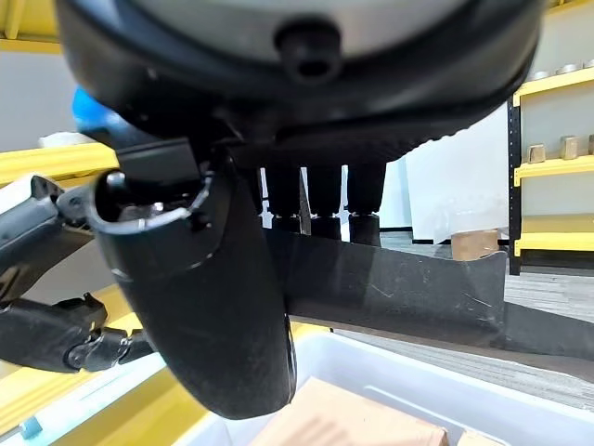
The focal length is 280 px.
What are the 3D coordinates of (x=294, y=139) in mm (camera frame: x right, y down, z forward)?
(0, -20, 59)

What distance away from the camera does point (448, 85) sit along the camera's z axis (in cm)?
4.9

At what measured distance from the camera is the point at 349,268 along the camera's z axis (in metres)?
0.098

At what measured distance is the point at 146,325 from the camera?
0.204ft

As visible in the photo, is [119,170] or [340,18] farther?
[119,170]

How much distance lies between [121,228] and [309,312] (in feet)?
0.190

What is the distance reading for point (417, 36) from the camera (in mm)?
43

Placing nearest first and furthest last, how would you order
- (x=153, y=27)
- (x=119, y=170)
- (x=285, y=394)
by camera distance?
(x=153, y=27) < (x=119, y=170) < (x=285, y=394)

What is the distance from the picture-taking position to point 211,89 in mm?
48

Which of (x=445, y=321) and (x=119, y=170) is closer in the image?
(x=119, y=170)

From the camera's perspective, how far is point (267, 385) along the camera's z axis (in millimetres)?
80

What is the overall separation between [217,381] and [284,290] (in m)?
0.031

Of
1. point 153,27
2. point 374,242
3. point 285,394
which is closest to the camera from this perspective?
point 153,27

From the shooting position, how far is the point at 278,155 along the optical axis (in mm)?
73

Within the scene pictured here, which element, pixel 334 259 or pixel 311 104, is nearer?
pixel 311 104

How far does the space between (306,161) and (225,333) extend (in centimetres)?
5.0

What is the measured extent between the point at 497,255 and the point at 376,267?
0.186ft

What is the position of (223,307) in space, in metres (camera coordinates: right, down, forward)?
(-0.017, 0.017, 0.064)

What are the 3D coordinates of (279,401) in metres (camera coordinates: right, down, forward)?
(-0.005, 0.053, 0.087)

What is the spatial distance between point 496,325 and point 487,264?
0.97 inches

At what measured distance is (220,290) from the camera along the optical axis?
62mm

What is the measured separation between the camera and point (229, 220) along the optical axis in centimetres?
6.0

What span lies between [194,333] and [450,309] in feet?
0.267
